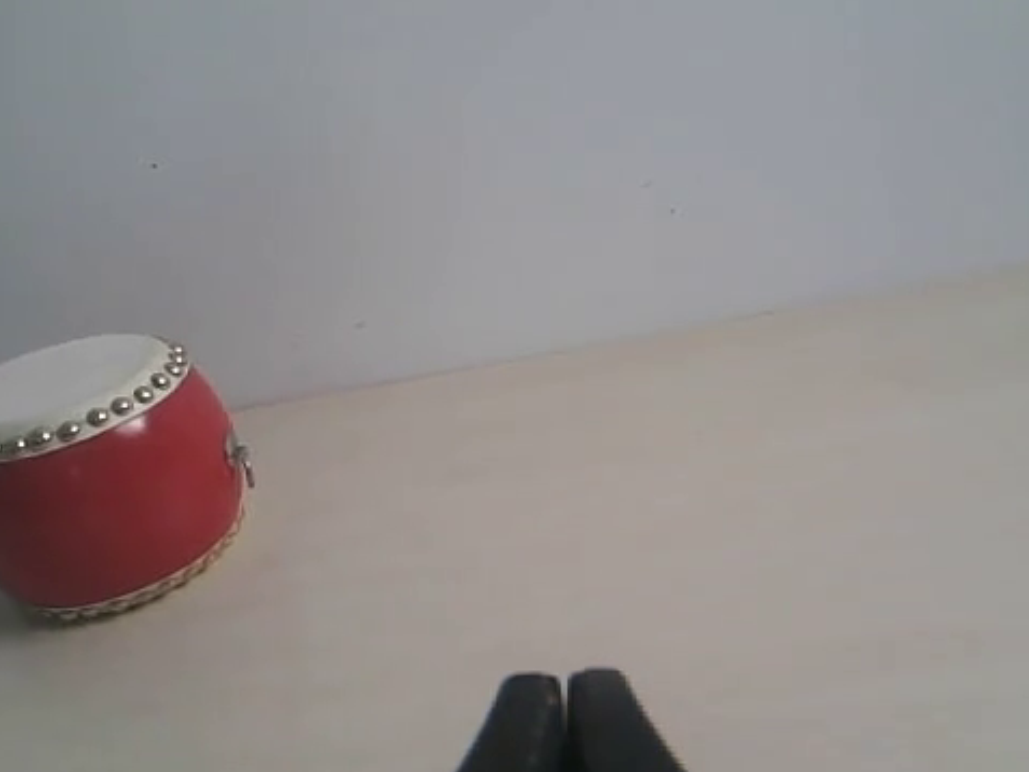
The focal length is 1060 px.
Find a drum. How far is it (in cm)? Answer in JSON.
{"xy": [91, 471], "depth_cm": 47.7}
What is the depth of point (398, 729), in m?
0.414
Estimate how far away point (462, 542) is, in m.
0.520
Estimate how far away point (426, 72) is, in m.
0.610
